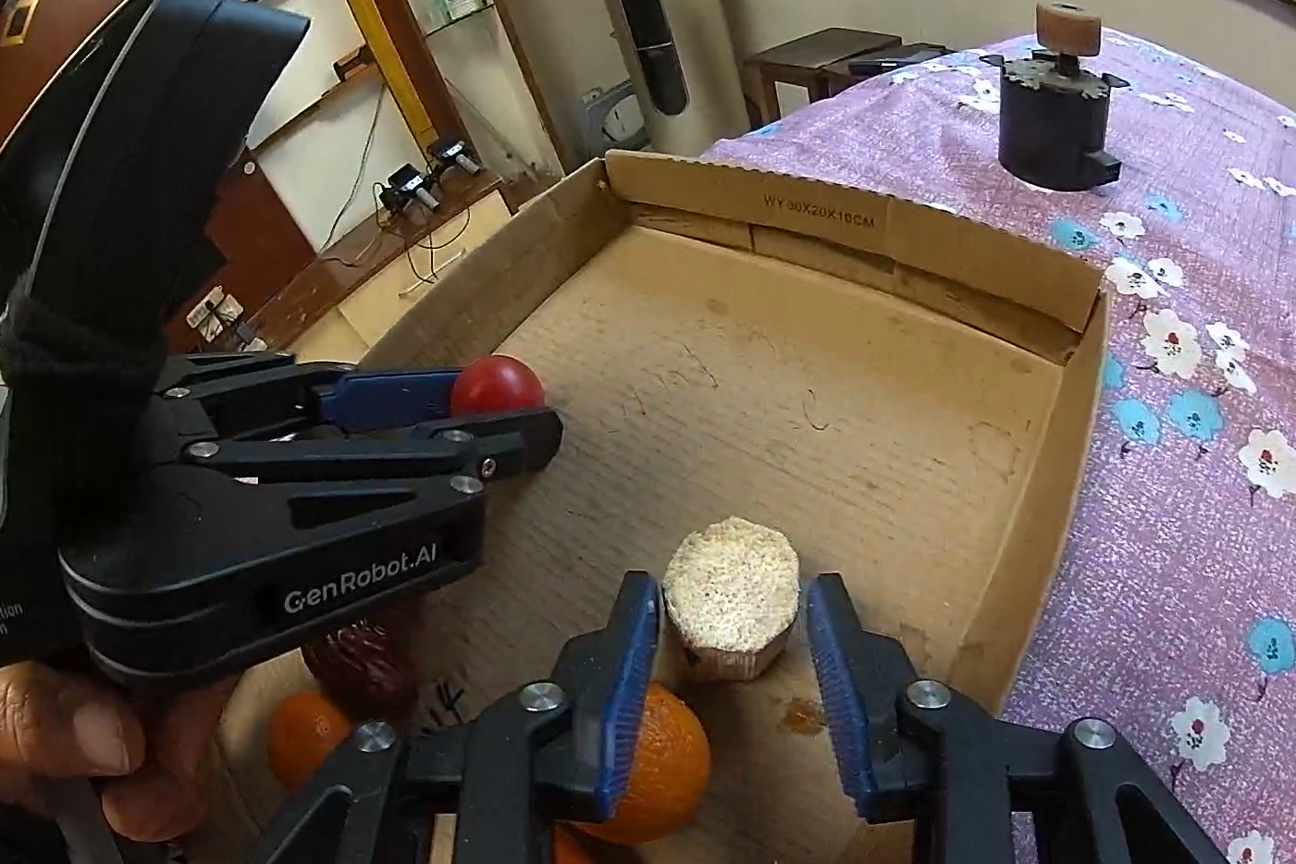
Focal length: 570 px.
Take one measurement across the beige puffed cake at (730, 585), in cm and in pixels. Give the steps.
Actual size ≈ 3.8 cm
Endpoints: (730, 517), (730, 682)
Size in pixels = 682 - 517 = 165 px
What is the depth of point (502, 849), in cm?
4.7
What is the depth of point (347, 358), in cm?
138.7
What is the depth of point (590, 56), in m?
1.640
